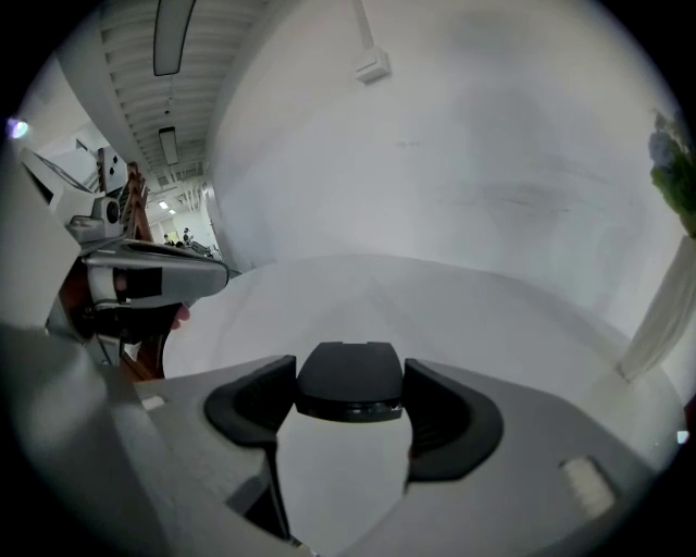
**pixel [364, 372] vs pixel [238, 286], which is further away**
Of the two, pixel [364, 372] and pixel [238, 286], the farther is pixel [238, 286].

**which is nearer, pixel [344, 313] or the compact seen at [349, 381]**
For pixel [344, 313] versus the compact seen at [349, 381], closer to the camera is the compact seen at [349, 381].

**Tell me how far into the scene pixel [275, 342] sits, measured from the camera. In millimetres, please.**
As far as I can tell, pixel [275, 342] is 244 mm from the camera.

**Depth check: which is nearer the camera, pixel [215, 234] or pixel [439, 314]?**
Pixel [215, 234] and pixel [439, 314] differ in depth, and the closer of them is pixel [439, 314].

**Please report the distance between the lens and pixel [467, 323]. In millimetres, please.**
Pixel [467, 323] appears at a camera distance of 221 mm.

